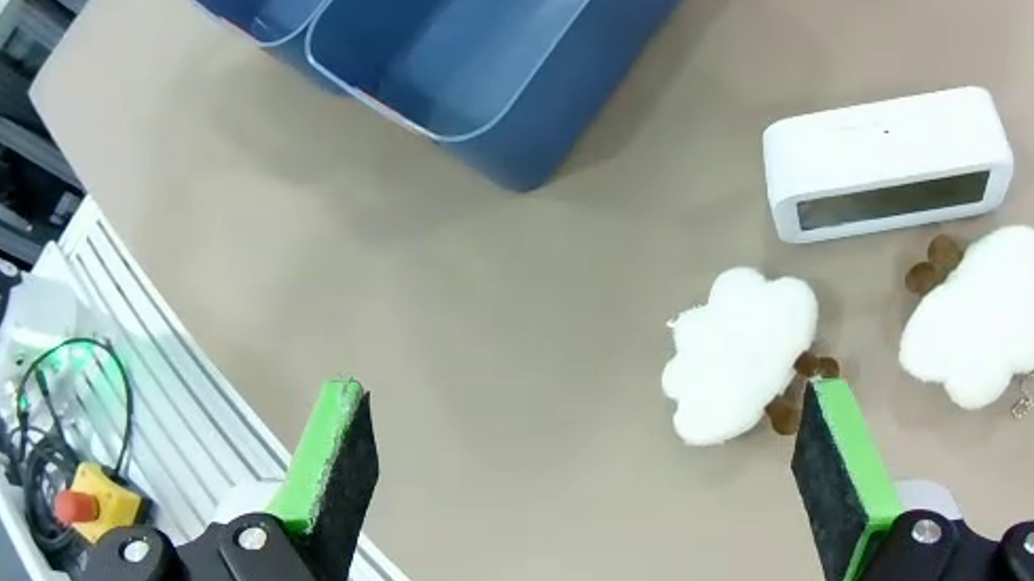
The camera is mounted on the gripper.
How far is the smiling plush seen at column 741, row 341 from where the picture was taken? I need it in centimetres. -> around 39.9 cm
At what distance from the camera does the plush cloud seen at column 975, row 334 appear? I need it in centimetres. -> around 35.1 cm
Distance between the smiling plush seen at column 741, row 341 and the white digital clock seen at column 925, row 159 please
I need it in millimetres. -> around 138 mm
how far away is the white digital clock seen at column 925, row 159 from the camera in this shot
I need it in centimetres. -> around 36.8 cm
